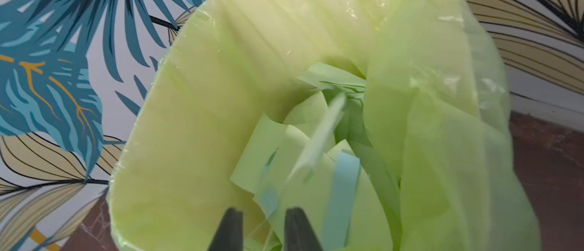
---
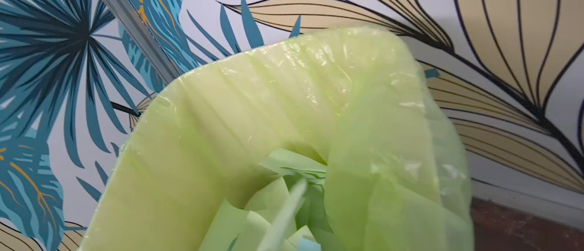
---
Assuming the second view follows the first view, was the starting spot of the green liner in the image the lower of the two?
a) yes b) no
b
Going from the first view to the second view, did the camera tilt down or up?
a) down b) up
b
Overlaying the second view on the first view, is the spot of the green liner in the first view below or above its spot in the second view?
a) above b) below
a
